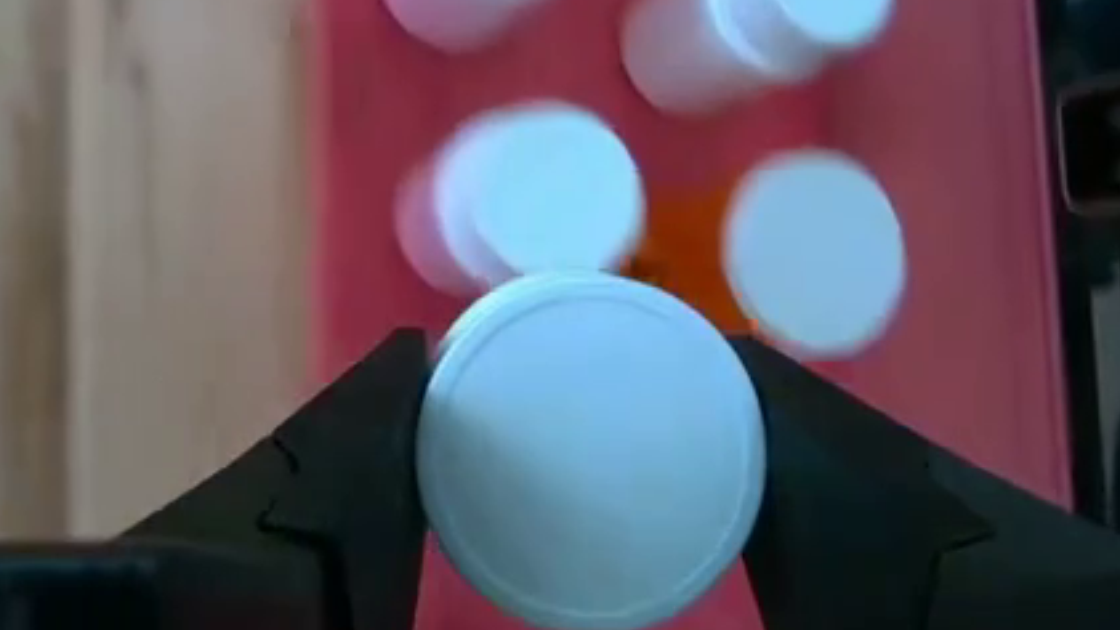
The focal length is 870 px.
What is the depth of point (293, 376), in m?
0.22
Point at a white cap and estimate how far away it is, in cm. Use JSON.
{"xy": [461, 442], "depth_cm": 8.5}
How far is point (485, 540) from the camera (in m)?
0.08
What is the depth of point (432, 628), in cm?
22.7
